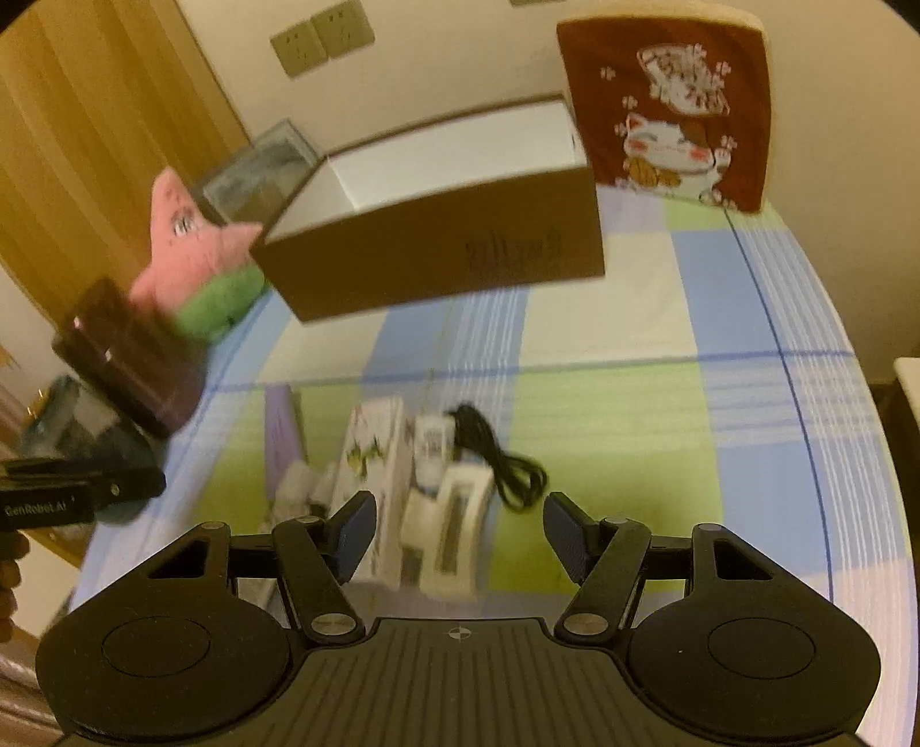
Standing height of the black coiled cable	1.8 centimeters
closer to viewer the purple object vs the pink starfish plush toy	the purple object
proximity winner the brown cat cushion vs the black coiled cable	the black coiled cable
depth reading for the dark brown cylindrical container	40.2 centimeters
